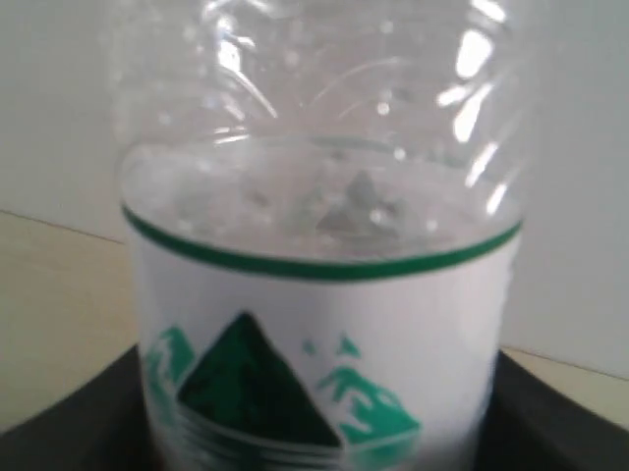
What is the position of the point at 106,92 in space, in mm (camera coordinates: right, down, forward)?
(-189, -113, 448)

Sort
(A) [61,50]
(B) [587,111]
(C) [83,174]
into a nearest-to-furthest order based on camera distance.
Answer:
(B) [587,111] → (A) [61,50] → (C) [83,174]

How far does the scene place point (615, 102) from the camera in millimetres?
350

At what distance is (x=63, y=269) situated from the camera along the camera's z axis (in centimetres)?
54.1

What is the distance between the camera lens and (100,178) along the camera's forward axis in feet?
1.70

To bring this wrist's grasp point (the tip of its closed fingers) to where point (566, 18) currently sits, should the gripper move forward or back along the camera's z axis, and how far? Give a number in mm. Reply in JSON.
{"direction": "forward", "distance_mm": 207}

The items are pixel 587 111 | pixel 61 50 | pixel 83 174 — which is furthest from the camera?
pixel 83 174

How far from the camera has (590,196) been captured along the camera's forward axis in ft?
1.32

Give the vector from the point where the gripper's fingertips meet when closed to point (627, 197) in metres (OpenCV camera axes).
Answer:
(0.255, -0.046, 0.276)

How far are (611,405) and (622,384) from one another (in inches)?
1.49

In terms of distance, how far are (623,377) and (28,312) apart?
628mm

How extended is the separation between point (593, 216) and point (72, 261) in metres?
0.53

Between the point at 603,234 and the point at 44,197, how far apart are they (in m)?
0.57

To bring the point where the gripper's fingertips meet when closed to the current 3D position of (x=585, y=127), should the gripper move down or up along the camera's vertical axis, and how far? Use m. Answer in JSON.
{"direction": "up", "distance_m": 0.098}

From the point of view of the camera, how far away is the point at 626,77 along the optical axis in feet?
1.11

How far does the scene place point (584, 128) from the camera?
36.7 cm

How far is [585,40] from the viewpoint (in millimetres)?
331

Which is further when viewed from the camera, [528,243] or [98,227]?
[98,227]

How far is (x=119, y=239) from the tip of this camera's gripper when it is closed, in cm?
51.0

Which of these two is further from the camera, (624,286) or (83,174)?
(83,174)

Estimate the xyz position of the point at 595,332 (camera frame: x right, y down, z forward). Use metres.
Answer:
(0.288, 0.120, 0.499)

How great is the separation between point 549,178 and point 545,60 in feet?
0.32

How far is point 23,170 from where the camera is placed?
0.54m

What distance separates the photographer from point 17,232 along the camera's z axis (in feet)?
1.89

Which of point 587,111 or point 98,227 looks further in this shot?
point 98,227

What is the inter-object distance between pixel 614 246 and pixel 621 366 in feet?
0.58

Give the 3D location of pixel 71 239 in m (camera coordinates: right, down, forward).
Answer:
(-0.286, 0.029, 0.577)
